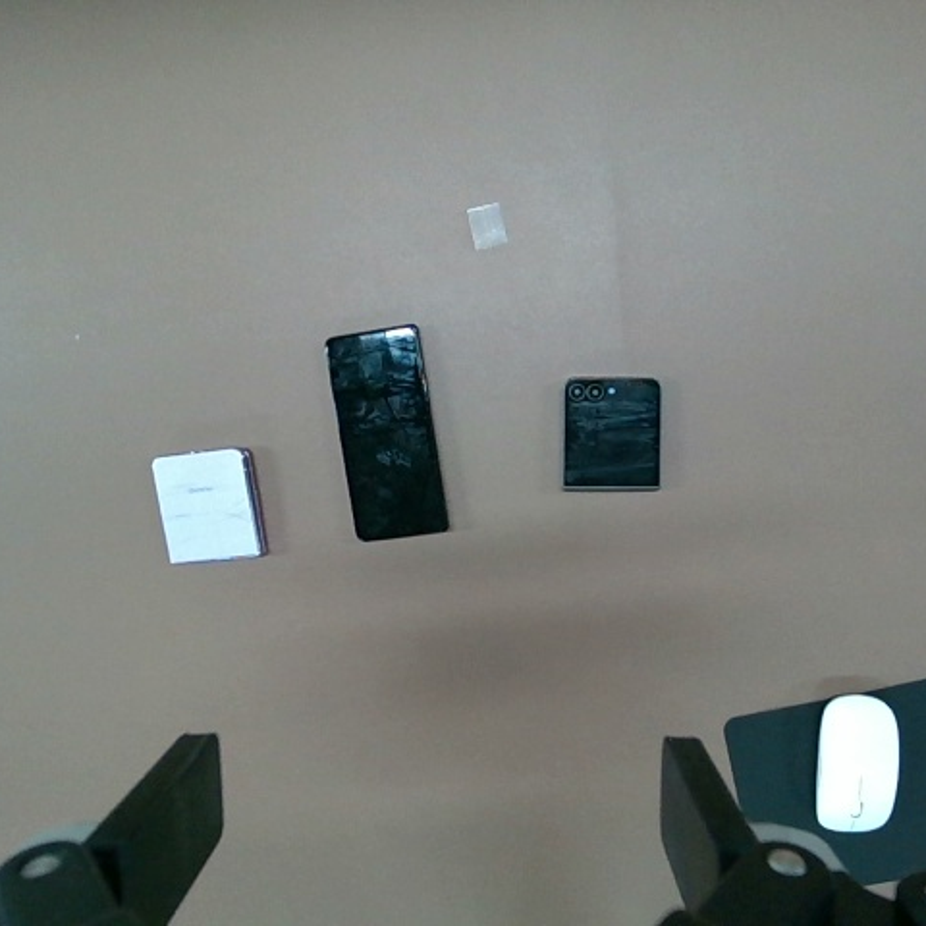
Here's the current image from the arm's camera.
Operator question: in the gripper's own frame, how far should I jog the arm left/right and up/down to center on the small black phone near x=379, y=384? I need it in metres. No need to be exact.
0.07 m to the left; 0.09 m up
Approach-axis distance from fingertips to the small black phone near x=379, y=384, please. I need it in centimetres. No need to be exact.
About 40 cm
